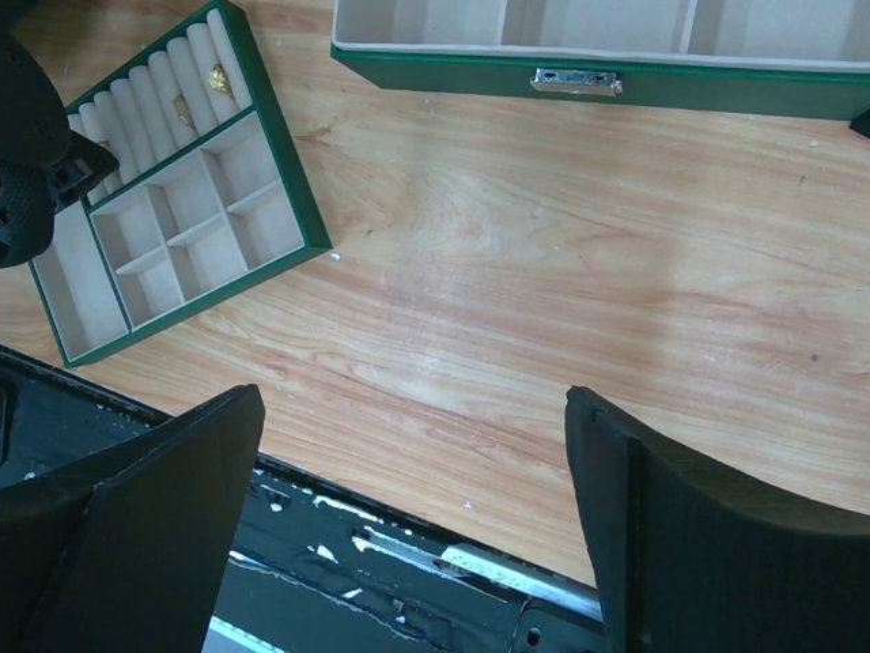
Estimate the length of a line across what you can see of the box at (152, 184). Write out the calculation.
Physical size: about 16.1 cm
Opposite edges: (103, 81), (210, 305)
Size in pixels = sqrt((210 - 103)^2 + (305 - 81)^2) = 248 px
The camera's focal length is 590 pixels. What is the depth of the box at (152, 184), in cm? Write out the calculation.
Depth = focal length * physical size / size in pixels = 590 * 16.1 / 248 = 38.3 cm
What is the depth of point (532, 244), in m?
0.31
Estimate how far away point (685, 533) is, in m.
0.08
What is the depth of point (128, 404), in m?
0.42
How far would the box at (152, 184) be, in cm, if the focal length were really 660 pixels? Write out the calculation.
Depth = focal length * physical size / size in pixels = 660 * 16.1 / 248 = 42.8 cm
